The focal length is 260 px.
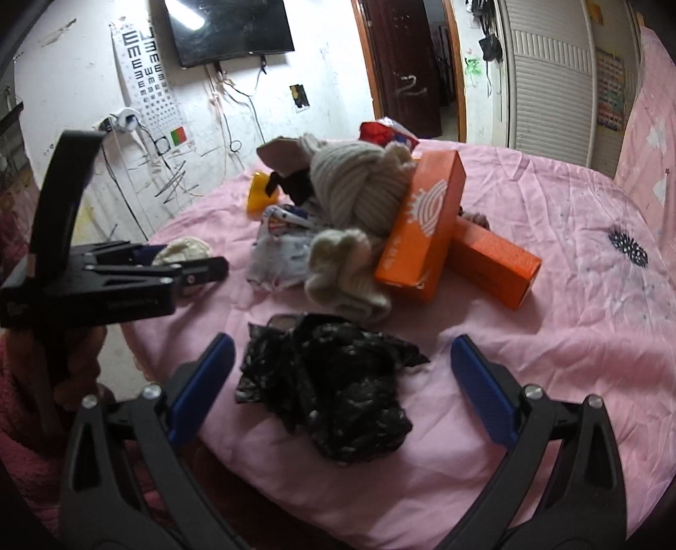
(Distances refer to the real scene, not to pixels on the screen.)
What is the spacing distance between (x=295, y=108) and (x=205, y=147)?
85.9 cm

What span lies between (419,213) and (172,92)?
121.3 cm

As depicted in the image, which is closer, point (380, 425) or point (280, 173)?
point (380, 425)

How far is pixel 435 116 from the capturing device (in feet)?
8.097

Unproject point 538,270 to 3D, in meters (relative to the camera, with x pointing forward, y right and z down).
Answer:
(0.109, 0.103, 0.002)

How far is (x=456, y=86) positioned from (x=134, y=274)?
8.408 ft

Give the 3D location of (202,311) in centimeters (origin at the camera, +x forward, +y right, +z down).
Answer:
(15.8, -9.6, 3.0)

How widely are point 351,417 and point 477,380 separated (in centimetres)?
5.0

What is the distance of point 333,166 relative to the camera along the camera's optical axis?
137 mm

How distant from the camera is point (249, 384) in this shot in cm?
10.9

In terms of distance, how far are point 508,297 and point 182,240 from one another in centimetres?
22.4

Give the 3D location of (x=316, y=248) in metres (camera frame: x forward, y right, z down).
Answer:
(0.113, -0.011, -0.008)

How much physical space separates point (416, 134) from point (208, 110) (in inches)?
88.42

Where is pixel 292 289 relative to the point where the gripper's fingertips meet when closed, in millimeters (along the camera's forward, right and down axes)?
(28, -32, -23)

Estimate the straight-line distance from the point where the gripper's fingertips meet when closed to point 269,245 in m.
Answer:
0.076

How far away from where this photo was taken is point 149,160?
2.463ft

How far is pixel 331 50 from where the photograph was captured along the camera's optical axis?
1.848 metres

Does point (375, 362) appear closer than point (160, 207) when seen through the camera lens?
Yes

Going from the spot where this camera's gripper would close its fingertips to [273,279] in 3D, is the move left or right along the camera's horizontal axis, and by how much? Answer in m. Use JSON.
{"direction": "left", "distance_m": 0.043}

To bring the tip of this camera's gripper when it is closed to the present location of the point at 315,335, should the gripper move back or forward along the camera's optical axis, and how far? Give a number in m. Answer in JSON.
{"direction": "back", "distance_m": 0.049}

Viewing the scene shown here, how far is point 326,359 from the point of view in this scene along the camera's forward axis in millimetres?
78

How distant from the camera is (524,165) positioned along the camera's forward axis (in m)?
0.231

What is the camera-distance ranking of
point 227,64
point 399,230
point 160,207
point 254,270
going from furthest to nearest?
point 227,64 > point 160,207 > point 254,270 > point 399,230

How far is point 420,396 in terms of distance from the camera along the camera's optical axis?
9.6cm

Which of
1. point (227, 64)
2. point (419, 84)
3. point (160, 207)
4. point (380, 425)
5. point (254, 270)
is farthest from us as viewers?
point (419, 84)

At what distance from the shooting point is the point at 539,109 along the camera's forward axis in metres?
1.156

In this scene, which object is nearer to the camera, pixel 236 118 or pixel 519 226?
pixel 519 226
